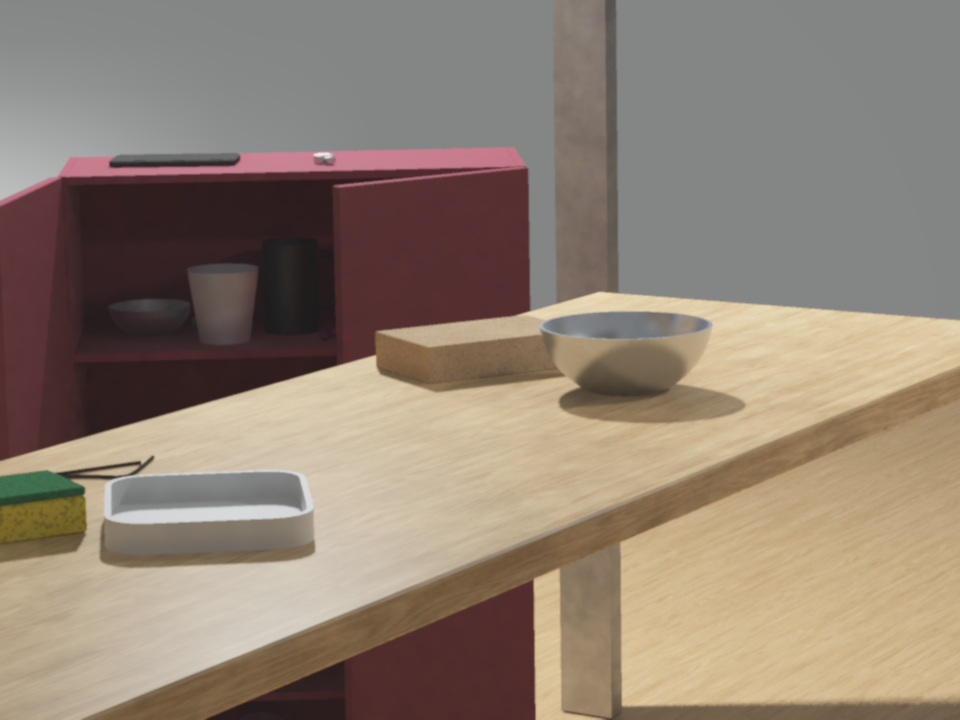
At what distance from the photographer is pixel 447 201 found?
11.627 feet

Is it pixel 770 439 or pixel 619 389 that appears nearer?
pixel 770 439

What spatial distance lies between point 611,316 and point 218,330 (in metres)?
1.049

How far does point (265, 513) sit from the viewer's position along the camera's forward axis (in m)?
2.192

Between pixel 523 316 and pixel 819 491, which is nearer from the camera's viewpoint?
pixel 523 316

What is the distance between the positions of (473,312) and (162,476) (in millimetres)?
1378

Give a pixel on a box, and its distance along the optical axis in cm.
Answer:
(464, 350), 270.4 cm

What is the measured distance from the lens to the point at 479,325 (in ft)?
9.167

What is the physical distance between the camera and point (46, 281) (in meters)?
3.526

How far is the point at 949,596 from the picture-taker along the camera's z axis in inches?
196.10

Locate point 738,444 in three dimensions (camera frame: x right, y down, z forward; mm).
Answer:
(204, 67, 2417)

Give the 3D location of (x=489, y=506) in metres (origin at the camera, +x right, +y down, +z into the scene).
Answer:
(0.007, 0.106, 2.216)

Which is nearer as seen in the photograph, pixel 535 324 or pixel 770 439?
pixel 770 439

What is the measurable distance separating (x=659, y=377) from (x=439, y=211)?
3.212ft

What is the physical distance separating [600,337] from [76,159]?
1.239 m

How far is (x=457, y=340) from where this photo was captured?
2.717 m

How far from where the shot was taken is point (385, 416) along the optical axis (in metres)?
2.552

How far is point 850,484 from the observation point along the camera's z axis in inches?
228.85

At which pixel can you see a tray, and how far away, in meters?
(208, 512), 2.198 meters
